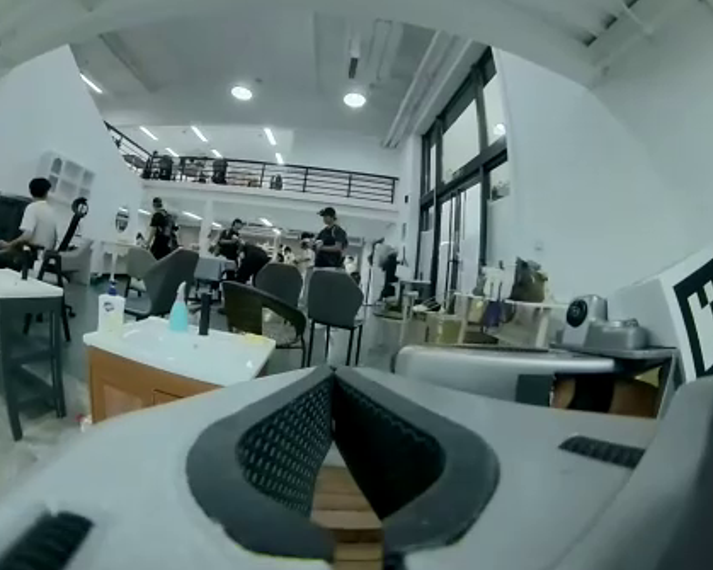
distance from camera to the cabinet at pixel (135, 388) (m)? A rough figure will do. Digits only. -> 0.63
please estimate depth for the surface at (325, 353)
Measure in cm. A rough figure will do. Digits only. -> 248
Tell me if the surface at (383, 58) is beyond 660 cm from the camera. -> nope
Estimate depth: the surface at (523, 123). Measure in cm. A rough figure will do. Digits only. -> 214
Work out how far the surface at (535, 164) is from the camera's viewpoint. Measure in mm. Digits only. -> 2085
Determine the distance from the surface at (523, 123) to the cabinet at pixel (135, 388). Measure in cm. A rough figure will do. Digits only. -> 352
